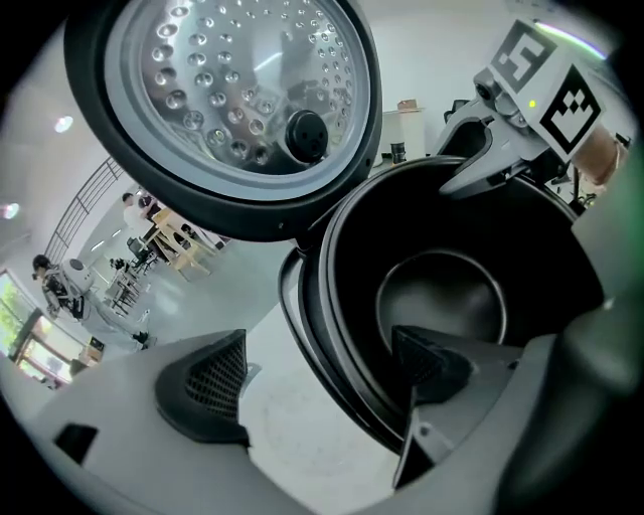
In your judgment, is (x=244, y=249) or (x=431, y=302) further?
(x=244, y=249)

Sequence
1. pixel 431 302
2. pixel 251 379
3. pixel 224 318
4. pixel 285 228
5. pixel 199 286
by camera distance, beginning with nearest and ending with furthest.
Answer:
pixel 285 228, pixel 431 302, pixel 251 379, pixel 224 318, pixel 199 286

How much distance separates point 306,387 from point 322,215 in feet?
0.893

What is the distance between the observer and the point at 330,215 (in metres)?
0.158

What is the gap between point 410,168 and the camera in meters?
0.139

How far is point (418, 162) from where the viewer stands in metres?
0.141

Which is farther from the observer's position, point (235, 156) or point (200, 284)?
point (200, 284)

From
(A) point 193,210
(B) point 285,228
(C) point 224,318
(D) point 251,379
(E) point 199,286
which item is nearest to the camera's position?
(A) point 193,210

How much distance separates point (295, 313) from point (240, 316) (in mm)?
1220

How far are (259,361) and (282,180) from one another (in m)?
0.331

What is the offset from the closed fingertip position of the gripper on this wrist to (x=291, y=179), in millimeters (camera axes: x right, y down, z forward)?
(-34, -118, 8)

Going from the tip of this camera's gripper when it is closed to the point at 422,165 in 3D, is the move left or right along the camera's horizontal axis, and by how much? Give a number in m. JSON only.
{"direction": "right", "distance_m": 0.104}

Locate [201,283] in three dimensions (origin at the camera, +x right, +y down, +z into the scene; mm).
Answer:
(-1436, 318, 1515)

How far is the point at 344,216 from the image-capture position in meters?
0.125

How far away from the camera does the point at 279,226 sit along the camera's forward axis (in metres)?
0.115

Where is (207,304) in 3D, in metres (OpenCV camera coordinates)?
(-1.143, 0.477, 1.267)

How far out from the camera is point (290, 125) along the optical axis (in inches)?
3.82

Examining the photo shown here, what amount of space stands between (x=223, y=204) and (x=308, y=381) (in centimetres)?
28.3

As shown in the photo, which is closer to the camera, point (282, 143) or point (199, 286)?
point (282, 143)

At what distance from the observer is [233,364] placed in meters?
0.075

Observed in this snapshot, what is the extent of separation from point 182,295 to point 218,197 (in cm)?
229.9

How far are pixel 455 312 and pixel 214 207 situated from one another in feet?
0.817

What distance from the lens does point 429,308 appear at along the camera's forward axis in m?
0.150

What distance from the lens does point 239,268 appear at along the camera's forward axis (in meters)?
1.488

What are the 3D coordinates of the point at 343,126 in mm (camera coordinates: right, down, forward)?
(22, -140, 133)

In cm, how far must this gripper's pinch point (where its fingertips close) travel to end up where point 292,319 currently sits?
3.6

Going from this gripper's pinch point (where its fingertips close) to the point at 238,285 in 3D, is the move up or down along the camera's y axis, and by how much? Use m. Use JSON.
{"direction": "down", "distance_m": 0.220}
